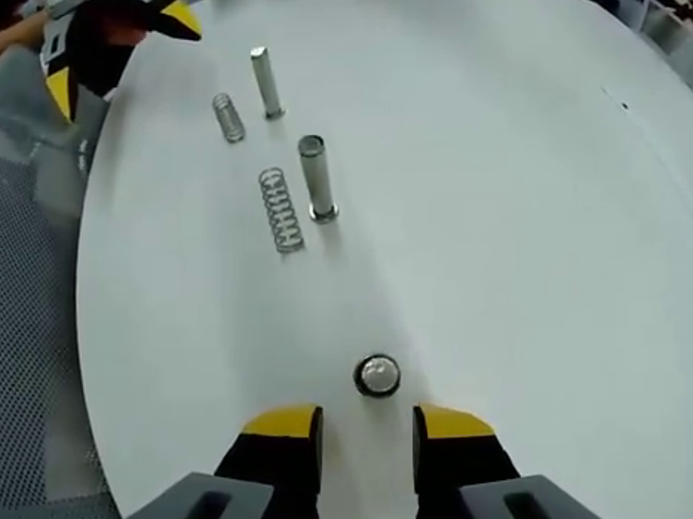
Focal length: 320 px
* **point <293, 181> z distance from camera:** 19.0 cm
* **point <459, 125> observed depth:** 20.7 cm
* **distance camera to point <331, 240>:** 17.2 cm
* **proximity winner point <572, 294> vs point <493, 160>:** Point <572, 294>
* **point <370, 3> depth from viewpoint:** 30.8 cm
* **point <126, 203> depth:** 19.3 cm
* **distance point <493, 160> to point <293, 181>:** 13.5 cm
